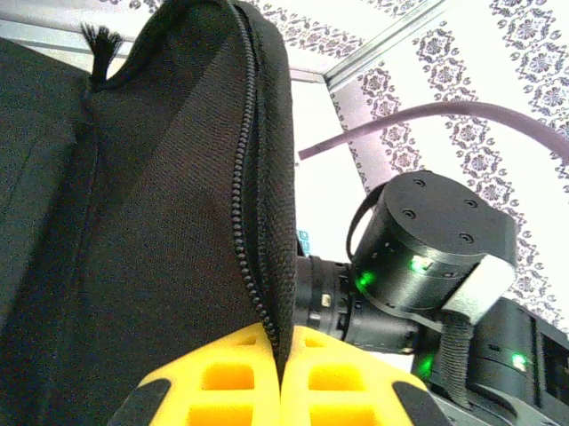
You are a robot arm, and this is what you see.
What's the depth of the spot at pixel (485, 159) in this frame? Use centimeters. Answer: Approx. 63.9 cm.
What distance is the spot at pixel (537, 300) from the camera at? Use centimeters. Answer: Approx. 62.5 cm.
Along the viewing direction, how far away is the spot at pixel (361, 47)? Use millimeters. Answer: Approx. 721 mm.
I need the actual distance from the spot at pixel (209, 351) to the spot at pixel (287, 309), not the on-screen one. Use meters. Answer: Approx. 0.019 m.
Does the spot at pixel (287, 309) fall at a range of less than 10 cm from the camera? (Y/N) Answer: Y.
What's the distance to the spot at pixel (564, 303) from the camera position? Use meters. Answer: Approx. 0.598 m.
